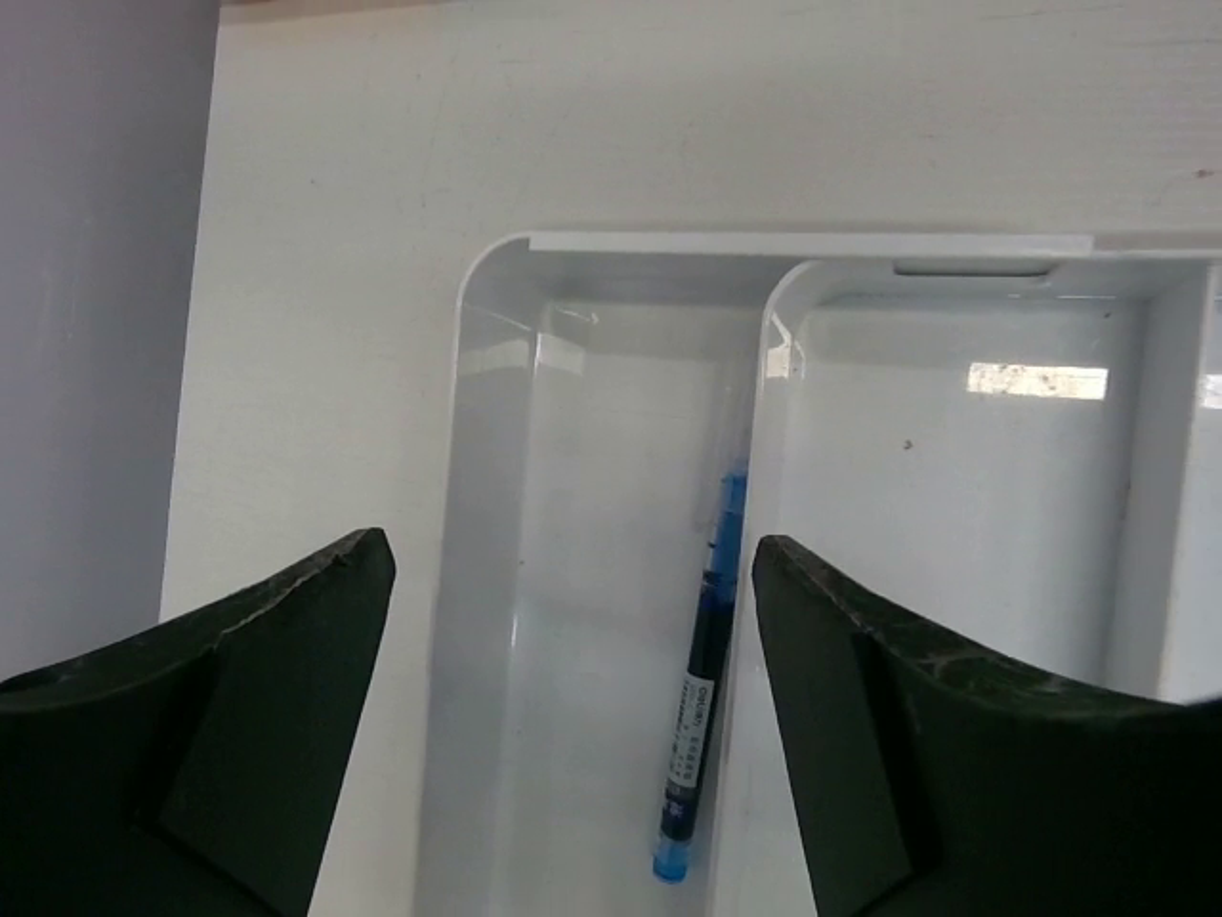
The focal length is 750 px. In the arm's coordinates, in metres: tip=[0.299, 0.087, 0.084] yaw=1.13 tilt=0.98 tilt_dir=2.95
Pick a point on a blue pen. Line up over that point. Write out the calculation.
Blue pen: at (697, 698)
Where the gripper would land: (658, 537)
Gap right in the image ≈ 0.012 m
Gap up in the image ≈ -0.043 m
Image right, in the arm's axes = (cos(yaw), sin(yaw)) = (cos(1.13), sin(1.13)) = (0.427, 0.904)
Image up, in the arm's axes = (-sin(yaw), cos(yaw)) = (-0.904, 0.427)
Move = gap right * image right + gap up * image up = 0.012 * (0.427, 0.904) + (-0.043) * (-0.904, 0.427) = (0.044, -0.008) m
Target = tip + move = (0.299, 0.087) + (0.044, -0.008) = (0.343, 0.079) m
Distance to move = sqrt(0.044^2 + (-0.008)^2) = 0.045 m
Lined up to begin with (within 0.02 m)? 0.045 >= 0.02, so no
